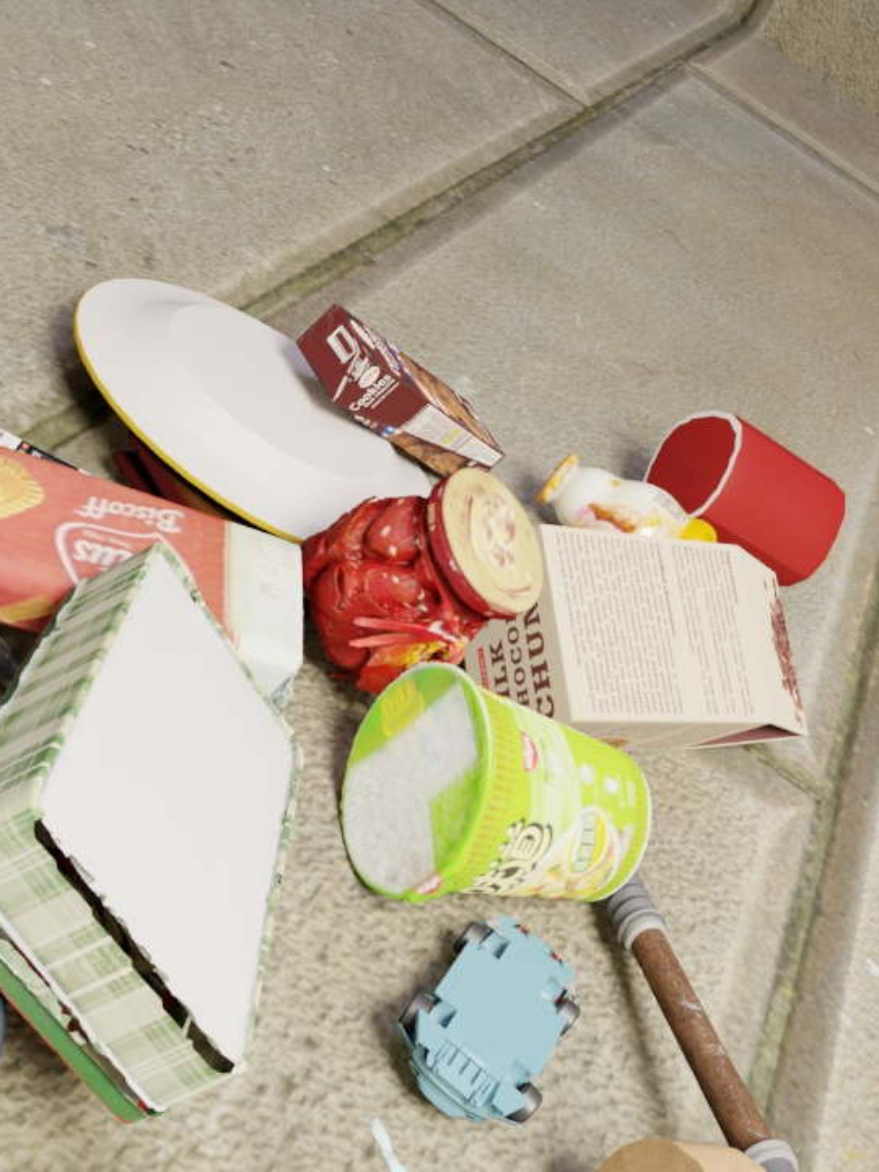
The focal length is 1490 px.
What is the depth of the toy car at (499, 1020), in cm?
58.4
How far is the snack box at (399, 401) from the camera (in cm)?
85.4
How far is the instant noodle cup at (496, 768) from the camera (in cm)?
64.2
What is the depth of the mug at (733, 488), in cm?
96.6
